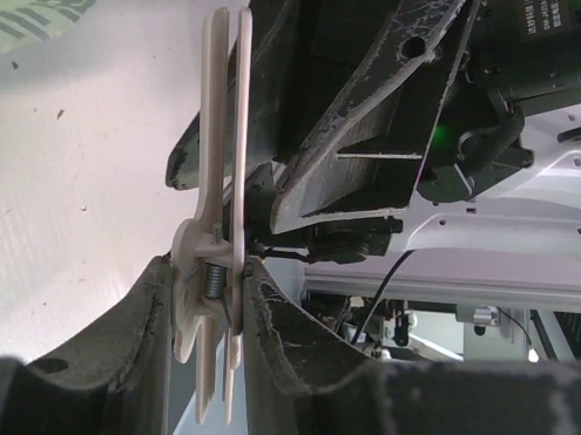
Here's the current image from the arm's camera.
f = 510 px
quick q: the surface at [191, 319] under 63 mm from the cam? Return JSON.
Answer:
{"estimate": false}
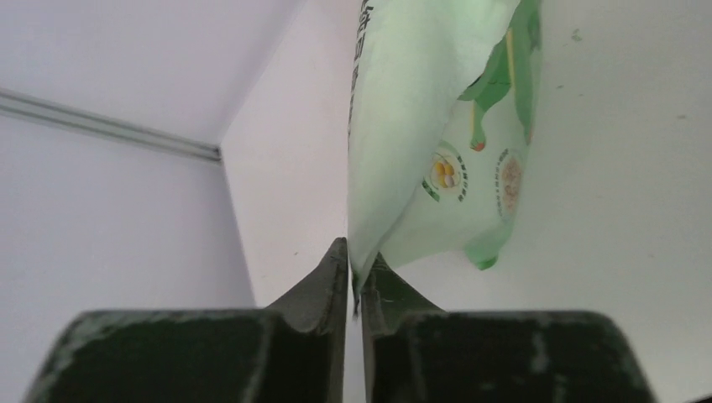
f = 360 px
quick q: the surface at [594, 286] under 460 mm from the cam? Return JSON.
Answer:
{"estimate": true}
